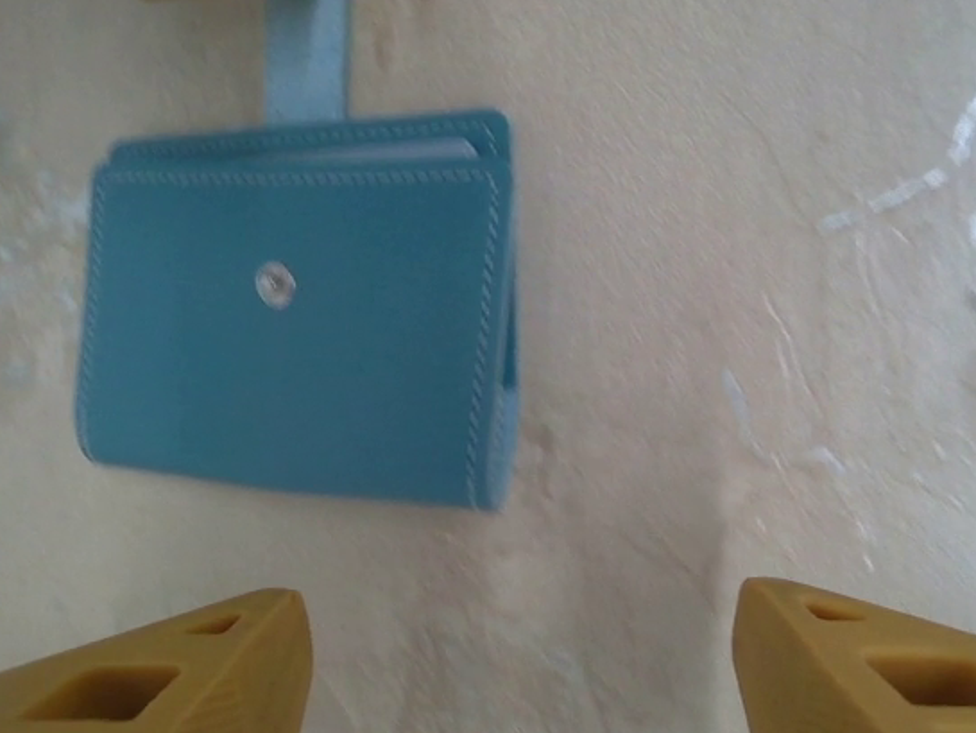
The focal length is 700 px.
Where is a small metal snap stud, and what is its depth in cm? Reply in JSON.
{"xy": [271, 284], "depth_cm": 14.7}
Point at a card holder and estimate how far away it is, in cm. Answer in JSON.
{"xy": [294, 328], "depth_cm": 14.6}
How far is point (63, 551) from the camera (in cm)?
19.0
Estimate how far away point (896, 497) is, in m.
0.133
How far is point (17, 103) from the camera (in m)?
0.185
